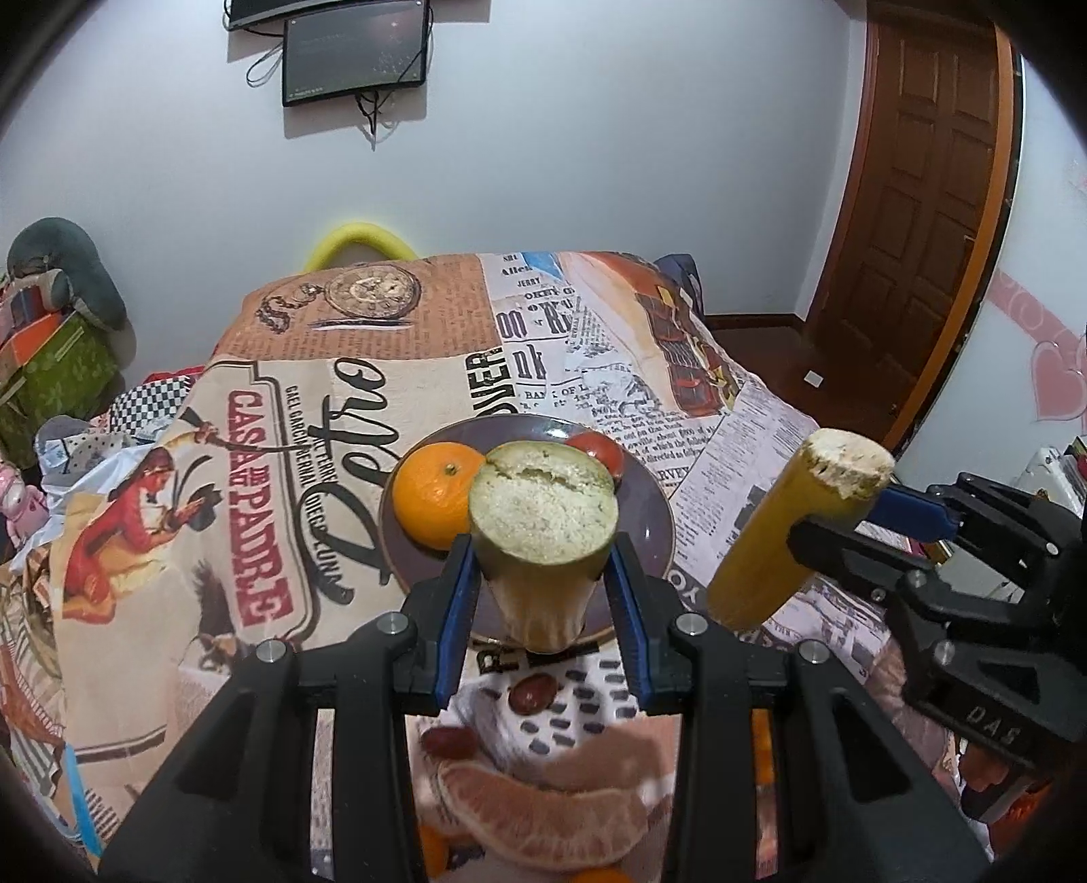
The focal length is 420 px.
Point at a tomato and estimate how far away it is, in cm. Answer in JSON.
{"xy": [617, 455], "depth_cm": 28.4}
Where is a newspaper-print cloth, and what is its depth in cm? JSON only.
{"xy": [239, 534], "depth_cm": 23.0}
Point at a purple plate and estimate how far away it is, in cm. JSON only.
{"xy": [643, 504], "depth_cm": 28.8}
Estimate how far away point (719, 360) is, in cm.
47.5
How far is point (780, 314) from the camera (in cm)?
190.8
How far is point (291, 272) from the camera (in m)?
1.031
